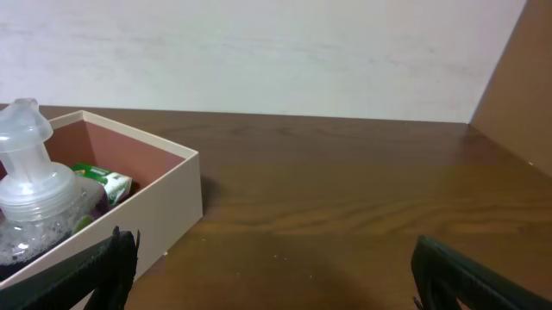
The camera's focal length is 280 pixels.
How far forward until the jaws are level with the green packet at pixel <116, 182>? That'd be 22.1 centimeters.
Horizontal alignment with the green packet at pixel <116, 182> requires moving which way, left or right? Left!
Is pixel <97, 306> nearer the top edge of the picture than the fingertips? No.
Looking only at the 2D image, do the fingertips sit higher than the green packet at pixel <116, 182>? No.
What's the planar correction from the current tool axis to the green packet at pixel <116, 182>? It's 19.3 centimeters left and 10.1 centimeters down.
